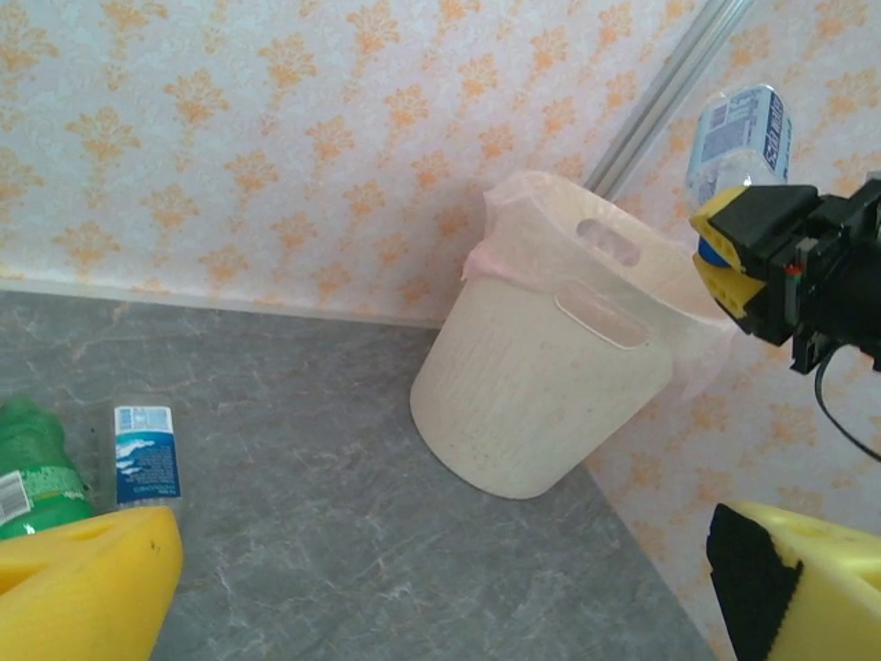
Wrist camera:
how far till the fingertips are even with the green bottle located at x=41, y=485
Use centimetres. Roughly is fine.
It's 19 centimetres.
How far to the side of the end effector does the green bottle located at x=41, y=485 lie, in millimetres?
255 millimetres to the left to line up with the green bottle located at x=41, y=485.
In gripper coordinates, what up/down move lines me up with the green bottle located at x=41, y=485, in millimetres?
In the gripper's own frame, the vertical correction needed to align with the green bottle located at x=41, y=485 is 166 millimetres down.
